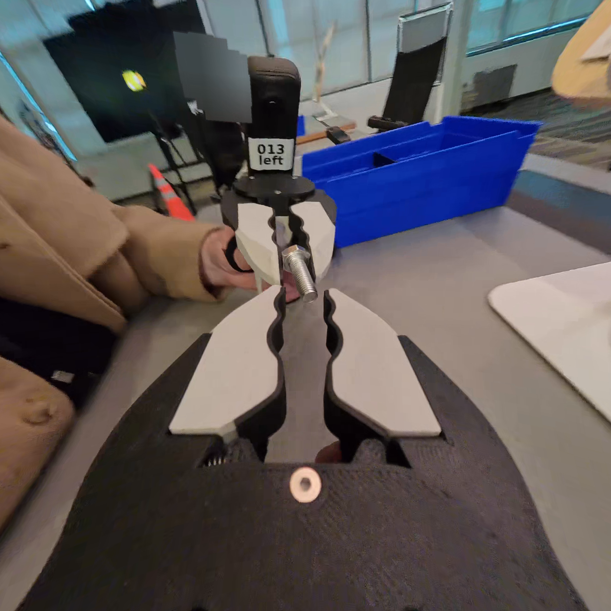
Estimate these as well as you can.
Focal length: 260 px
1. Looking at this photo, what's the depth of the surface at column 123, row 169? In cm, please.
Looks like 424.4 cm.
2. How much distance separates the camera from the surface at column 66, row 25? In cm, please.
About 337.2 cm.
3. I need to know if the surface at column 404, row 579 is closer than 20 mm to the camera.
no
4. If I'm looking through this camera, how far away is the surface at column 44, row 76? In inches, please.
About 142.4 in from the camera.
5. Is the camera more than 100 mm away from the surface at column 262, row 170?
yes
